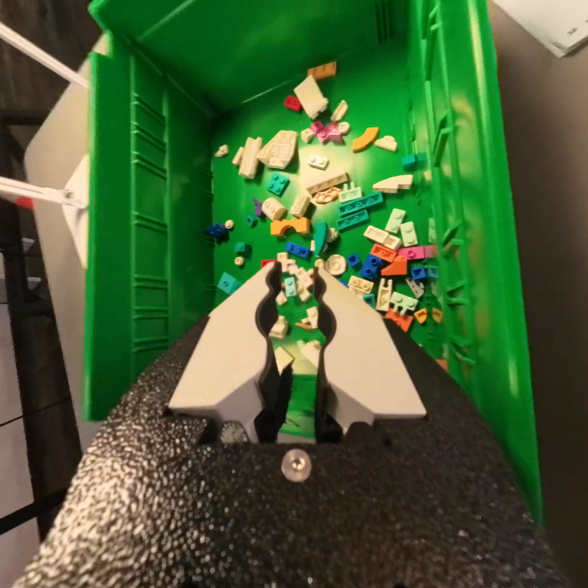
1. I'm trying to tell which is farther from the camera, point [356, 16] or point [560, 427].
point [356, 16]
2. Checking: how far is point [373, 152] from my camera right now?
approximately 186 mm
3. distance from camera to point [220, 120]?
approximately 251 mm
